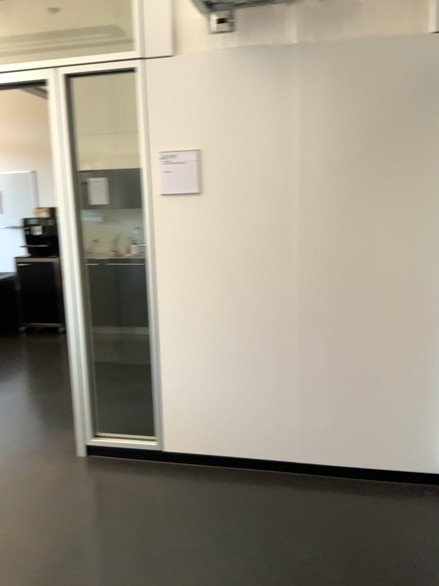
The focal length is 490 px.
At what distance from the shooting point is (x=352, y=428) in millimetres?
2520

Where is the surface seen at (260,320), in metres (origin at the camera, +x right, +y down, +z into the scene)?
(0.21, 0.15, 2.53)

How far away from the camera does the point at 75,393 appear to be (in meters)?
2.76

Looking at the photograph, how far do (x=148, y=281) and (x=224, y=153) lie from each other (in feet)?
2.53

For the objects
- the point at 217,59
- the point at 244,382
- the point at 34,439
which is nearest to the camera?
the point at 217,59

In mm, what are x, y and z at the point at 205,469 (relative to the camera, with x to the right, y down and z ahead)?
(-80, 969, 2676)

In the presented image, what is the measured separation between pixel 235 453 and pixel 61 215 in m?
1.60

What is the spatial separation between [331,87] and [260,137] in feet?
1.28

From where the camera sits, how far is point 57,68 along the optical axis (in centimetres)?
253

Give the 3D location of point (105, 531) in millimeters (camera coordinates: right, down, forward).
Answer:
(-516, 1073, 2199)

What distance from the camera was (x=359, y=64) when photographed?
2.22 metres

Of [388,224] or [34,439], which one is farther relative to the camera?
[34,439]

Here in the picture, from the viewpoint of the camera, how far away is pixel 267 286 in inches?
98.1

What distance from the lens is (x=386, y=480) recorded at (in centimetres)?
251

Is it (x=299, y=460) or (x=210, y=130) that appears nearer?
(x=210, y=130)

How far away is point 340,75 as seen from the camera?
2.25 meters

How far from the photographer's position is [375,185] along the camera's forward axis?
2.30 m

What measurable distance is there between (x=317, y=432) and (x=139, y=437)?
102 centimetres

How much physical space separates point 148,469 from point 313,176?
1.78 metres

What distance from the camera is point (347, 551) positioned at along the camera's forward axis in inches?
80.1

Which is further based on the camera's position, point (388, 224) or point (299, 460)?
point (299, 460)

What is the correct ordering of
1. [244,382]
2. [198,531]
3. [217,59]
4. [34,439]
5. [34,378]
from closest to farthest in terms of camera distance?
[198,531] → [217,59] → [244,382] → [34,439] → [34,378]

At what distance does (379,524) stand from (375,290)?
3.50ft
